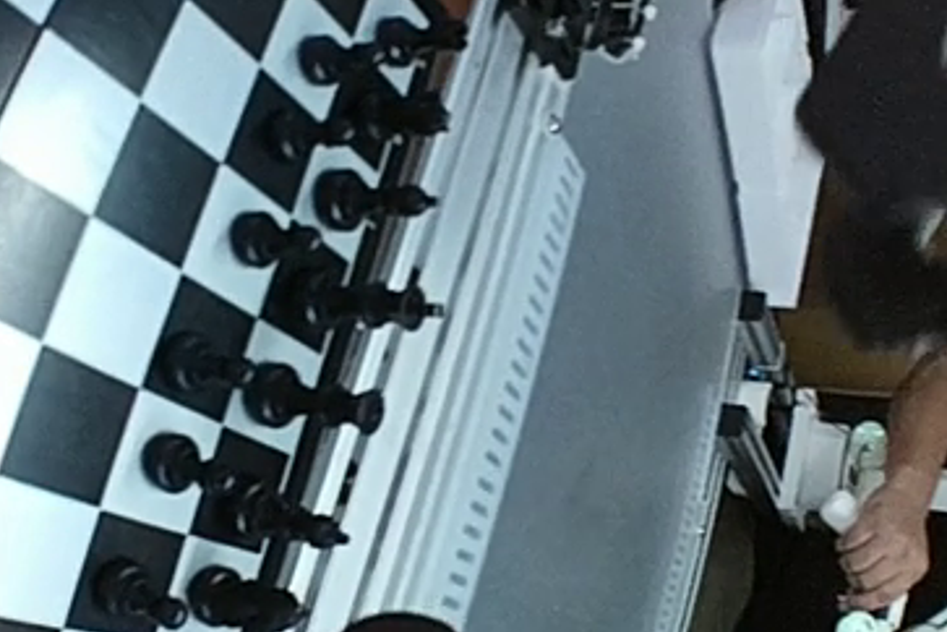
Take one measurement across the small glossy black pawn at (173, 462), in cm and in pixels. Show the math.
Physical size ≈ 2.2 cm
Edge pixels: (147, 441), (213, 493)
Apparent size = √((213 - 147)² + (493 - 441)²) = 84 px
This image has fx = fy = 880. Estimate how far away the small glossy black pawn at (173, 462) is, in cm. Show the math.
Distance = focal length · physical size / apparent size = 880 · 2.2 / 84 = 23.0 cm
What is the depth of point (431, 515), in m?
0.35
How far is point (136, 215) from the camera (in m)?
0.21
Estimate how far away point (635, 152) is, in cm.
52.2
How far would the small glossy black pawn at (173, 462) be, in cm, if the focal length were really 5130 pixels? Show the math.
Distance = focal length · physical size / apparent size = 5130 · 2.2 / 84 = 134.4 cm
